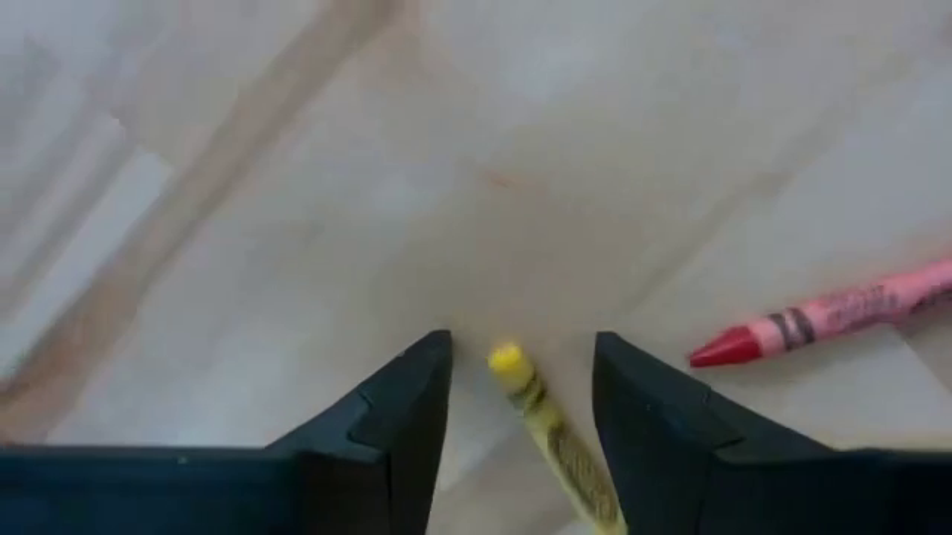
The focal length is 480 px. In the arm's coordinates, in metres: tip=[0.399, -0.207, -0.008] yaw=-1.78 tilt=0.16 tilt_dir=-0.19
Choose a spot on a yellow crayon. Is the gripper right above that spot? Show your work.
Yellow crayon: at (583, 477)
Going straight down, the gripper lands at: (523, 355)
Gap right in the picture ≈ 0.015 m
Gap up in the picture ≈ -0.032 m
Picture right, in the arm's axes = (cos(yaw), sin(yaw)) = (cos(-1.78), sin(-1.78)) = (-0.208, -0.978)
Picture up, in the arm's axes = (-sin(yaw), cos(yaw)) = (0.978, -0.208)
Move = gap right · picture right + gap up · picture up = 0.015 · (-0.208, -0.978) + (-0.032) · (0.978, -0.208) = (-0.034, -0.008) m
New position = tip + move = (0.399, -0.207) + (-0.034, -0.008) = (0.365, -0.215) m
Length of the move = √((-0.034)² + (-0.008)²) = 0.035 m
Lined up (within 0.02 m)? 0.035 ≥ 0.02, so no
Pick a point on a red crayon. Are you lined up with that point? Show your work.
Red crayon: at (830, 317)
Going straight down, the gripper lands at: (523, 355)
Gap right in the picture ≈ 0.065 m
Gap up in the picture ≈ 0.010 m
Picture right, in the arm's axes = (cos(yaw), sin(yaw)) = (cos(-1.78), sin(-1.78)) = (-0.208, -0.978)
Picture up, in the arm's axes = (-sin(yaw), cos(yaw)) = (0.978, -0.208)
Move = gap right · picture right + gap up · picture up = 0.065 · (-0.208, -0.978) + 0.010 · (0.978, -0.208) = (-0.004, -0.066) m
New position = tip + move = (0.399, -0.207) + (-0.004, -0.066) = (0.395, -0.273) m
Length of the move = √((-0.004)² + (-0.066)²) = 0.066 m
Lined up (within 0.02 m)? 0.066 ≥ 0.02, so no
